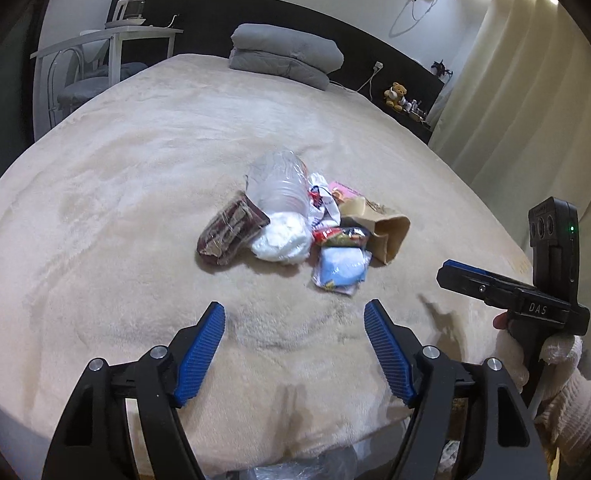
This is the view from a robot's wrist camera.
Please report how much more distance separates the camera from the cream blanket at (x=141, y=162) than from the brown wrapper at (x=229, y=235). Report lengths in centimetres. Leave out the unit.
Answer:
7.4
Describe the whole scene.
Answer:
A bed with a cream cover has a small pile of wrappers, crumpled paper and clear plastic in the middle. Two black gripper jaws with blue pads reach in from the near edge, and a gloved hand holds a black device on the right. Folded grey bedding, a white table and a pale curtain are in the background.
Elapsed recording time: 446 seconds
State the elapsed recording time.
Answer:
The elapsed recording time is 446 seconds.
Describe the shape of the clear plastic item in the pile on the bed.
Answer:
Roughly cylindrical, like a cup
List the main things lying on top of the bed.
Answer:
Wrappers, clear plastic cup, crumpled white tissue, brown paper, folded grey bedding
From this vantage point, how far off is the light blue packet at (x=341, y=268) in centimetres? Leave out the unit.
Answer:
22.2
